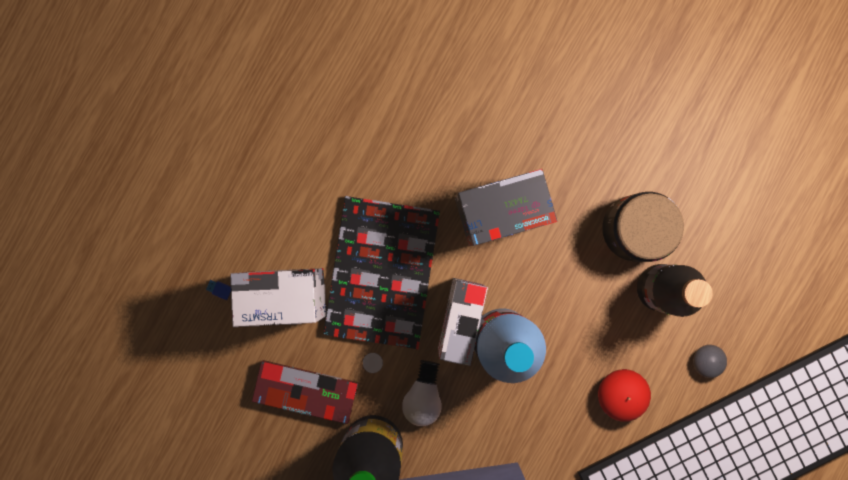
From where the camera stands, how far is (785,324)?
1.658 meters

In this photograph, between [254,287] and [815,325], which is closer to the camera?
[254,287]

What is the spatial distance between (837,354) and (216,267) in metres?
0.786

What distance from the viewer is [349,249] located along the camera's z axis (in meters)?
1.643

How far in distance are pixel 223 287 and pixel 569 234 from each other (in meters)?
0.440

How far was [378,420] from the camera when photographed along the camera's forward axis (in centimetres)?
161.1

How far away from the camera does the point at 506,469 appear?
5.302ft

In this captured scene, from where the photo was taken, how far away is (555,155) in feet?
5.446

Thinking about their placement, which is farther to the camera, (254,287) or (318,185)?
(318,185)

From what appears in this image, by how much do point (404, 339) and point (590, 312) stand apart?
23.7cm

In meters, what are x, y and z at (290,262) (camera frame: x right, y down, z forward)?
(-0.169, 0.028, 1.659)

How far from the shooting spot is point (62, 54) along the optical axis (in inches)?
65.41

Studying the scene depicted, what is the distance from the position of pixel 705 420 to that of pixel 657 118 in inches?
15.10

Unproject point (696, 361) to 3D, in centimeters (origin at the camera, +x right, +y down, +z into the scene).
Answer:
(33.8, 15.1, 162.8)

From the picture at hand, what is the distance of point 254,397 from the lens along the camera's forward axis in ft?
5.358

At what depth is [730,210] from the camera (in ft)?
5.444

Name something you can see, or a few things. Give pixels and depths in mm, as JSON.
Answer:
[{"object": "coin", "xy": [372, 362], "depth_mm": 1656}, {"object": "jar", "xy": [643, 227], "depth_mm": 1536}]
